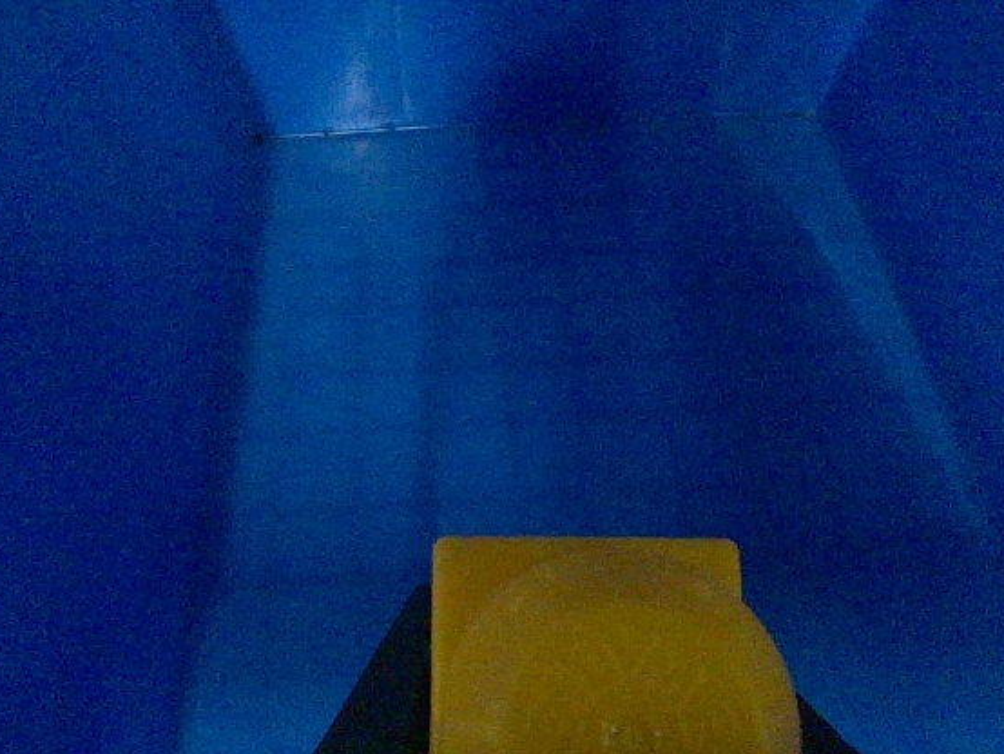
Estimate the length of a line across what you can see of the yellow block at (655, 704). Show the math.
True size ≈ 3.2 cm
Endpoints: (434, 704), (794, 704)
Apparent size = 794 - 434 = 360 px
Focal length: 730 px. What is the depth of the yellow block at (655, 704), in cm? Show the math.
Distance from the camera = focal length × true size / apparent size = 730 × 3.2 / 360 = 6.5 cm
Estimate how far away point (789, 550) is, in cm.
27.7
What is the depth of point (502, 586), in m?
0.073
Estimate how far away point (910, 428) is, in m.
0.300
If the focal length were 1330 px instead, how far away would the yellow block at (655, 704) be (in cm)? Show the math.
Distance from the camera = focal length × true size / apparent size = 1330 × 3.2 / 360 = 11.8 cm
